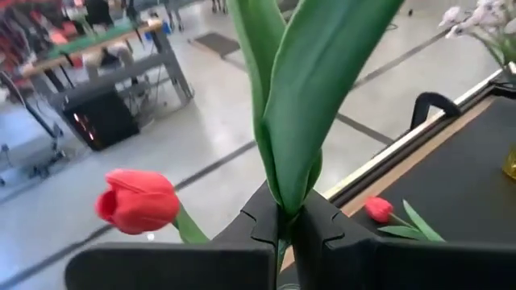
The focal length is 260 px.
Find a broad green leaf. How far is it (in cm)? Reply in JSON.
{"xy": [335, 28], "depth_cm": 5.9}
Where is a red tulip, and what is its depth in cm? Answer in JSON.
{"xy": [379, 206], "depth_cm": 42.6}
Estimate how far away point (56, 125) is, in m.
2.904
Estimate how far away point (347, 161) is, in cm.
175.2
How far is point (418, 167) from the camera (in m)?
0.503
